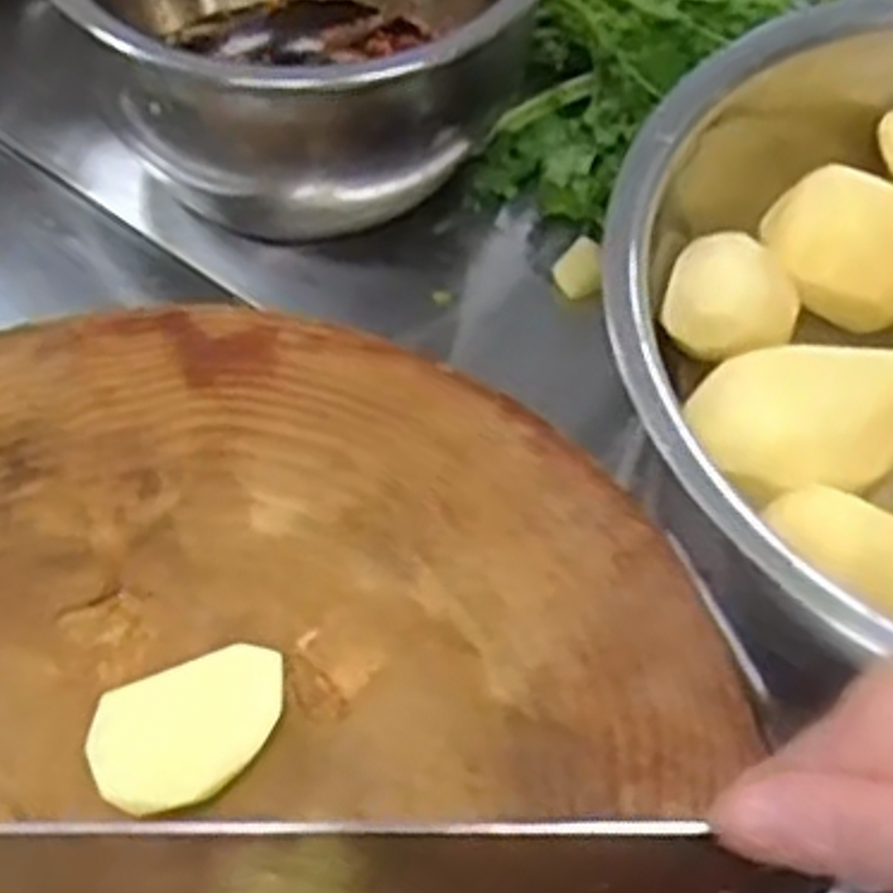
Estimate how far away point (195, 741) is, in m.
0.454
